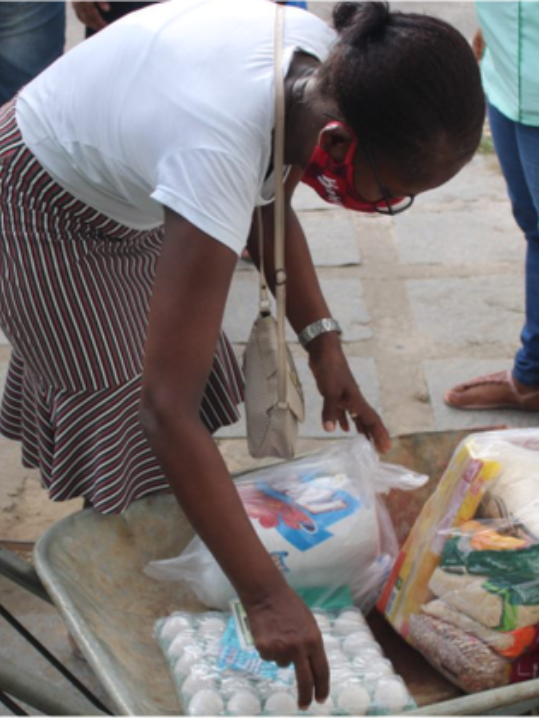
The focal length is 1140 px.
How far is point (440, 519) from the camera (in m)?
1.930
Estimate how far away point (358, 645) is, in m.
1.874
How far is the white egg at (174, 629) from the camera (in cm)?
191.6
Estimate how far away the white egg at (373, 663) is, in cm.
181.5
